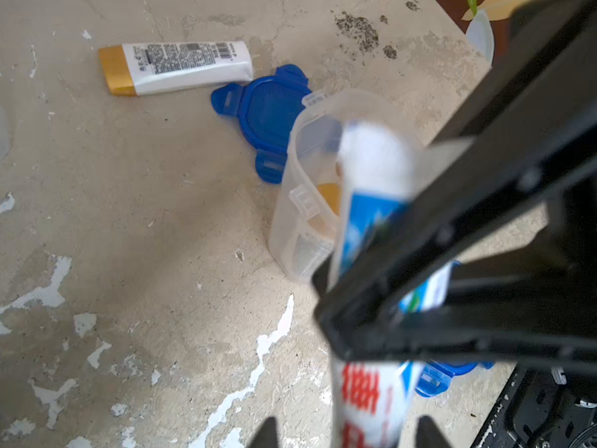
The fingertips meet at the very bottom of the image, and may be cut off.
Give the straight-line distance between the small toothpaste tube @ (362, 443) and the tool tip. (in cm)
1.9 centimetres
